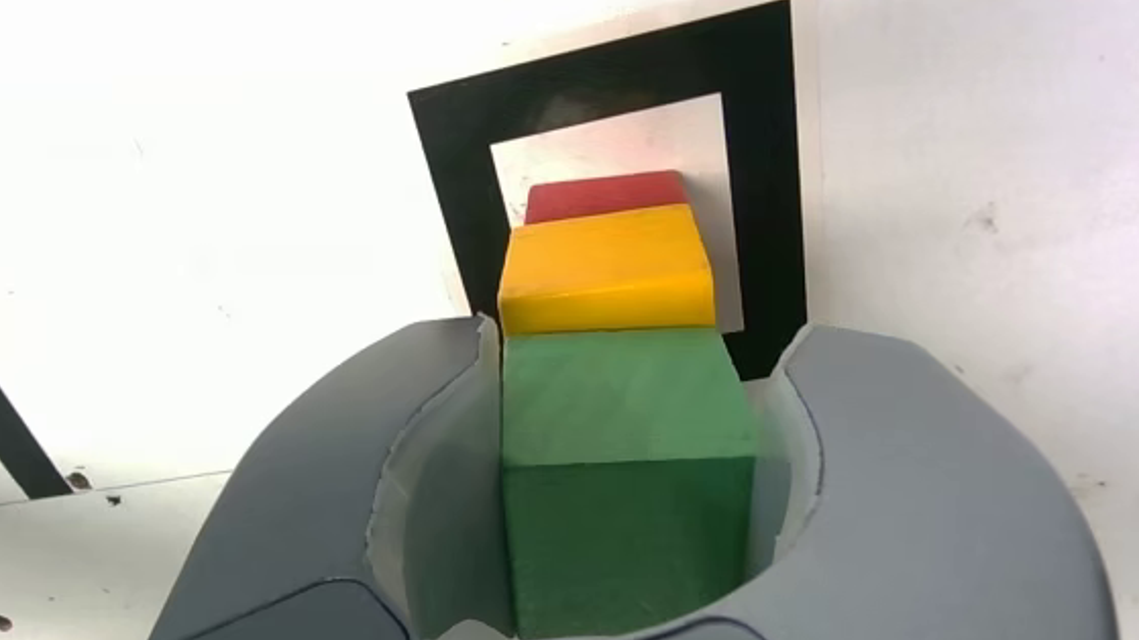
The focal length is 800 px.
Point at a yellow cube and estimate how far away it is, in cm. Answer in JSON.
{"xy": [640, 286], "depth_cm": 14.5}
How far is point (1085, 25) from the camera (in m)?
0.19
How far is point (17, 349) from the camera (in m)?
0.27
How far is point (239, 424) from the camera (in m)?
0.28
